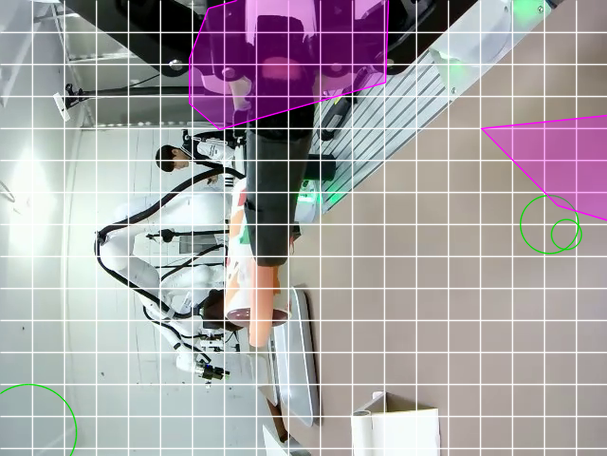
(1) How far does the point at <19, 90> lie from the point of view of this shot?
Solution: The point at <19, 90> sits 2.18 m from the camera.
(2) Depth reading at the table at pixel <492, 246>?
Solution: The range from the camera to the table at pixel <492, 246> is 0.30 m.
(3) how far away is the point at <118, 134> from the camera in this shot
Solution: From the lens, the point at <118, 134> is about 3.89 m away.
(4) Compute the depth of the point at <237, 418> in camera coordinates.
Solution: The photo places the point at <237, 418> at a depth of 3.50 m.
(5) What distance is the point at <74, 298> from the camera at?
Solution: In camera coordinates, the point at <74, 298> has a depth of 3.24 m.
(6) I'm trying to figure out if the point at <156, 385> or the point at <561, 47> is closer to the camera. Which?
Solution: Depth-wise, of the point at <156, 385> and the point at <561, 47>, the nearer is the point at <561, 47>.
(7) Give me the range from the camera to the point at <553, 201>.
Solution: The photo places the point at <553, 201> at a depth of 0.23 m.
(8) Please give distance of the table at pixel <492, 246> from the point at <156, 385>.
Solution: A straight line from the table at pixel <492, 246> to the point at <156, 385> would be 3.95 m long.
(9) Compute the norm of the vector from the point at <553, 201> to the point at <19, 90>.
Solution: The point at <553, 201> and the point at <19, 90> are 3.59 m apart.
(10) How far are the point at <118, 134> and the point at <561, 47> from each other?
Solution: The real-world distance between the point at <118, 134> and the point at <561, 47> is approximately 4.62 m.
